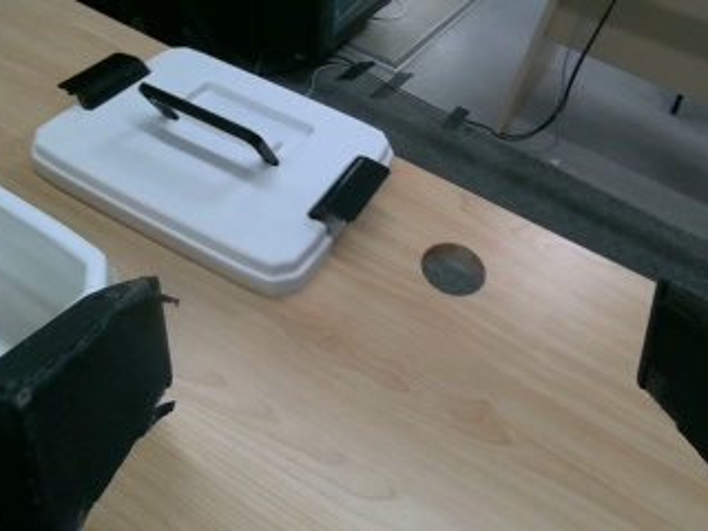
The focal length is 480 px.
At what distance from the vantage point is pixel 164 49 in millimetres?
489

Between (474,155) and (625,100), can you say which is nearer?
(474,155)

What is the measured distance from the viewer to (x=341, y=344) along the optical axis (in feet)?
1.028

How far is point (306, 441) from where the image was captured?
10.77 inches

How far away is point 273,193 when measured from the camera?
34.7cm

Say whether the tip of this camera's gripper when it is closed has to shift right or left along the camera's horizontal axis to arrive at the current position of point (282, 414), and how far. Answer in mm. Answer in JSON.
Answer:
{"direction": "left", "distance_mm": 53}

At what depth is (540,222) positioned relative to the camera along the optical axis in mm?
1282

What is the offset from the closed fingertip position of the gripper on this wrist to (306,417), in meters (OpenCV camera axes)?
(-0.039, 0.082, 0.170)

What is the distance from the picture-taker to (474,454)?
279mm

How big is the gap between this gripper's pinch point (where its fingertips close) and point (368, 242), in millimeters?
255

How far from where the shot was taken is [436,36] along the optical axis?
1.841m

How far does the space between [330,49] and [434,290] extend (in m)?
1.526

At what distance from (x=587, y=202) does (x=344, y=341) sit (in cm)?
126.6

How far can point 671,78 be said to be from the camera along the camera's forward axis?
3.798 ft

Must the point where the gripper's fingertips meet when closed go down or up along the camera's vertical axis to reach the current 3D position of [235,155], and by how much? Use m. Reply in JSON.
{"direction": "up", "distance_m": 0.089}

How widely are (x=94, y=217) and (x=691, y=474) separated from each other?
431 millimetres

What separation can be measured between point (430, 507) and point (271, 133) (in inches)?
11.66

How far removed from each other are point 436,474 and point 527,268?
0.175 m

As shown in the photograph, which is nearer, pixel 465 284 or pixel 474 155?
pixel 465 284

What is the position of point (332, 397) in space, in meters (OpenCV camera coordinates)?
(-0.012, 0.080, 0.291)

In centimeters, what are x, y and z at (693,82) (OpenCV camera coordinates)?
(82.5, -44.3, 114.0)

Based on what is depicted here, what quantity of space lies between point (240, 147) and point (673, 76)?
1.226m

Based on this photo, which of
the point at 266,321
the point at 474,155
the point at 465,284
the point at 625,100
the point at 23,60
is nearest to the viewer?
the point at 266,321

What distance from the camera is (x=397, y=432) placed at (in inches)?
11.12

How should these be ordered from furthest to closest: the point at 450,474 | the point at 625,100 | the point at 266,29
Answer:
the point at 625,100 → the point at 266,29 → the point at 450,474

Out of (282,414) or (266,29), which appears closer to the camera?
(282,414)

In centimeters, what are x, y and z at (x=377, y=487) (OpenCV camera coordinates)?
(1.3, 12.2, 26.3)
